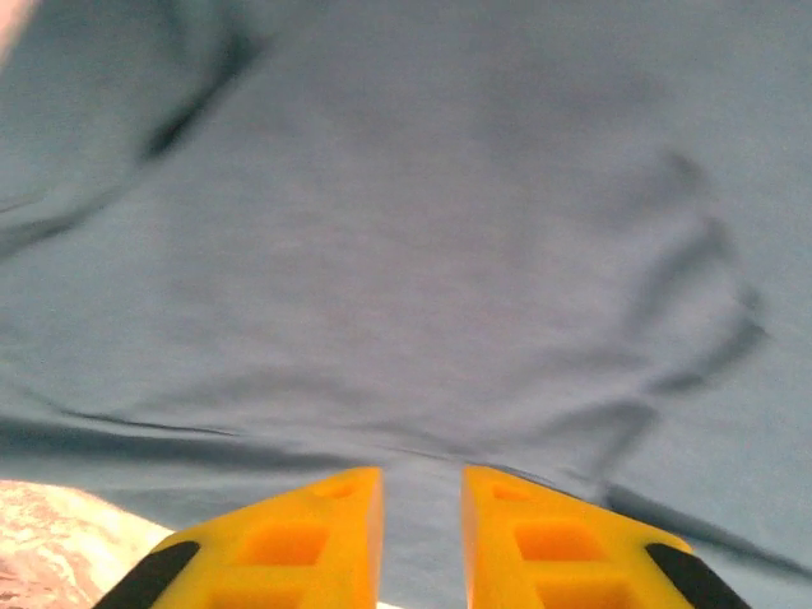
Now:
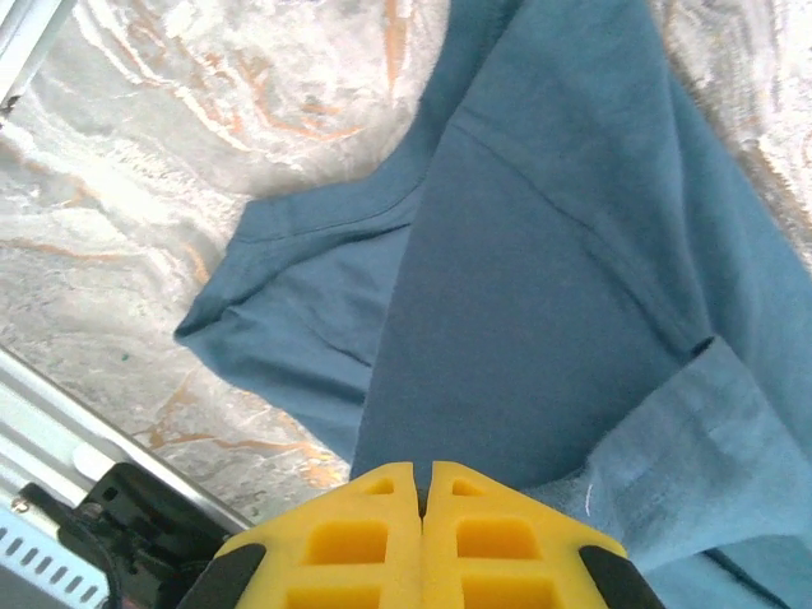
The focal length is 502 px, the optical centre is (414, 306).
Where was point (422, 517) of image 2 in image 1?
on the gripper
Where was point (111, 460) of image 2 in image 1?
out of view
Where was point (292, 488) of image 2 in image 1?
out of view
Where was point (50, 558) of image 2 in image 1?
out of view
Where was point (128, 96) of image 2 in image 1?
out of view
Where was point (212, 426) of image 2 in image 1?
out of view
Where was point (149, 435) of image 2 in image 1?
out of view
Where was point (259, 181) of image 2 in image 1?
out of view
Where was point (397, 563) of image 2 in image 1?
on the gripper
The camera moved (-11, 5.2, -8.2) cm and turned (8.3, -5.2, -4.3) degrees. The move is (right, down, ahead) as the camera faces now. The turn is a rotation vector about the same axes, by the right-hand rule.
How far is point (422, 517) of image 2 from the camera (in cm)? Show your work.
Match in image 1: it moves with the camera, so can't triangulate
Depth by eye ≈ 7.1 cm
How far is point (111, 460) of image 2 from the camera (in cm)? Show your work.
Match in image 1: out of view, so can't triangulate
Depth by eye ≈ 29.1 cm
